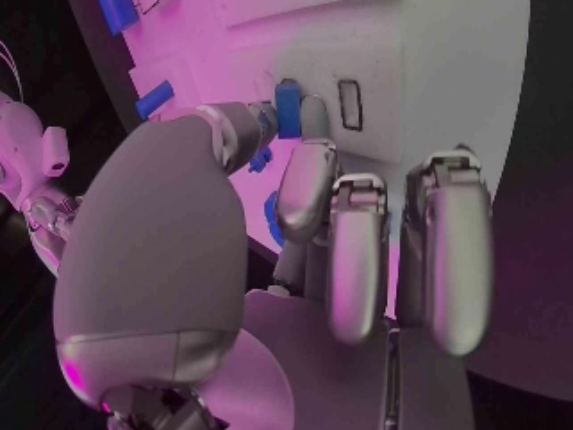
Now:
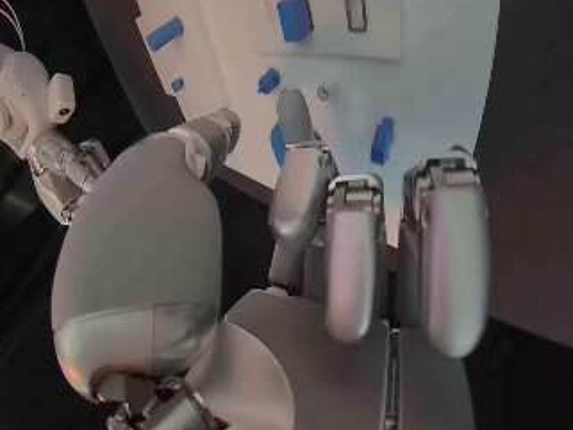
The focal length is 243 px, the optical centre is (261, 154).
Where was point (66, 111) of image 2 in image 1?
[60, 166]
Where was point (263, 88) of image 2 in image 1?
[254, 166]
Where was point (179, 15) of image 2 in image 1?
[169, 79]
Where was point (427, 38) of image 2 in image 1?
[430, 141]
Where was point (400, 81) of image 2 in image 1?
[398, 178]
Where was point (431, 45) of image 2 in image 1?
[433, 148]
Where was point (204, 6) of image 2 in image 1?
[193, 73]
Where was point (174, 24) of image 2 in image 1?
[164, 87]
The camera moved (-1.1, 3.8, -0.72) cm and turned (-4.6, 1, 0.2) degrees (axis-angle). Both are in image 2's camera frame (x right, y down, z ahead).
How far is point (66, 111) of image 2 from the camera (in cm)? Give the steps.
Same point in image 1: (60, 166)
Lens distortion: too large to triangulate
Estimated depth ≈ 26.1 cm
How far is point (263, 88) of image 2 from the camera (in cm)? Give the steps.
Same point in image 1: (254, 166)
Lens distortion: too large to triangulate
Estimated depth ≈ 20.5 cm
